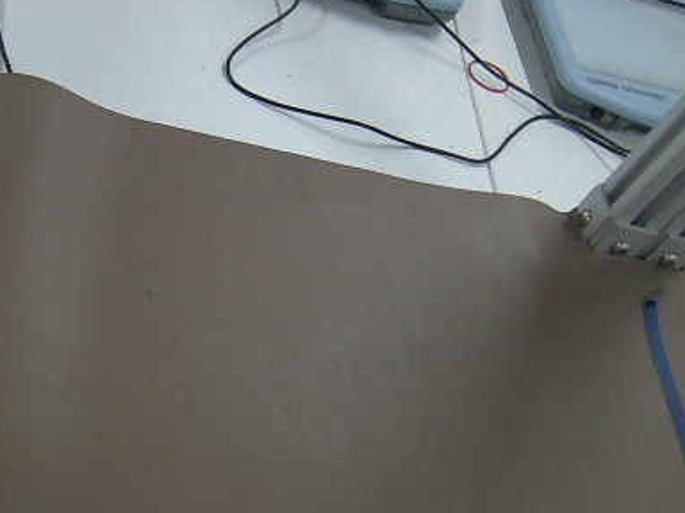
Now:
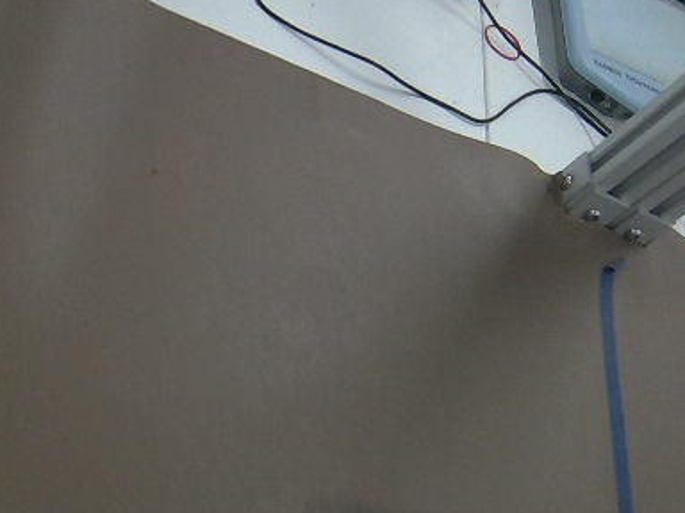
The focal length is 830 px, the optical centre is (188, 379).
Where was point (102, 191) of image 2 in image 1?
[97, 327]
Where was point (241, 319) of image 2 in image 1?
[267, 439]
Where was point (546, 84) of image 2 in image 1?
[541, 110]
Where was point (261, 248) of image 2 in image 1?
[276, 355]
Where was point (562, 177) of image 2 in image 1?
[579, 214]
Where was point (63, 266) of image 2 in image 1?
[66, 418]
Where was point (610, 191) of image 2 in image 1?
[634, 221]
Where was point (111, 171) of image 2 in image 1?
[104, 303]
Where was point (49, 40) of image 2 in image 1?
[19, 176]
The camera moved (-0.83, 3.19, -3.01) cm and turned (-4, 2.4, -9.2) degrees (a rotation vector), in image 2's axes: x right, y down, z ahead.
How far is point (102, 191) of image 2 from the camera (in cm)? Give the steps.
Match in image 1: (97, 327)
Lens distortion: small
Corrected for the turn = (97, 327) rotated by (4, -2.4, 9.2) degrees = (75, 251)
Shift in y = 251 − 191 = 60 px
Pixels from centre = 251 − 379 = -128 px
Depth = (focal length × move down − pixels from centre × move ahead) ÷ shift = (830 × 3.19 − (-128) × (-3.01)) ÷ 60 = (2647.7 − 385.28) ÷ 60 = 2262.42 ÷ 60 = 37.7 cm
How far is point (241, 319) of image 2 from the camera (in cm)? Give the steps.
Match in image 1: (267, 439)
Lens distortion: small
Corrected for the turn = (267, 439) rotated by (4, -2.4, 9.2) degrees = (226, 390)
Shift in y = 390 − 319 = 71 px
Pixels from centre = 390 − 379 = 11 px
Depth = (focal length × move down − pixels from centre × move ahead) ÷ shift = (830 × 3.19 − 11 × (-3.01)) ÷ 71 = (2647.7 − (-33.11)) ÷ 71 = 2680.81 ÷ 71 = 37.8 cm
